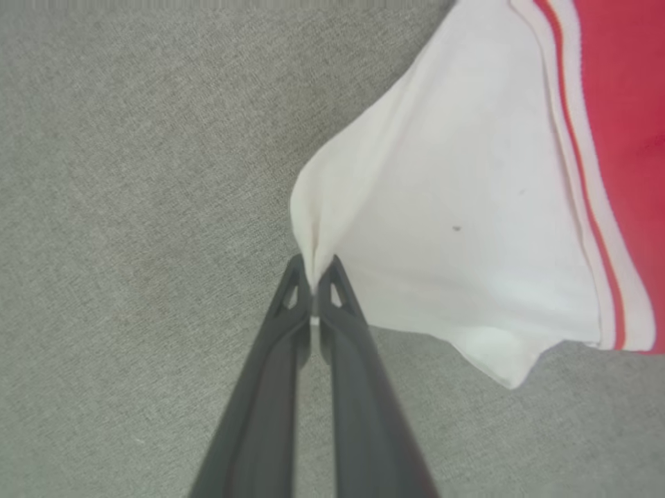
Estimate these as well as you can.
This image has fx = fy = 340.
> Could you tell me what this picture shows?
A dark two-fingered gripper is pinching a piece of white fabric with red trim over a plain grey surface.
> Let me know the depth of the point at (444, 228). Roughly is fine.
about 14 centimeters
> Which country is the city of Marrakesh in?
Marrakesh is in Morocco.
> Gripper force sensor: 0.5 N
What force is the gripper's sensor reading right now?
The gripper force sensor reads 0.5 N.
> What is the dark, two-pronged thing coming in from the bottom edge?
It's the gripper, with its two fingers.
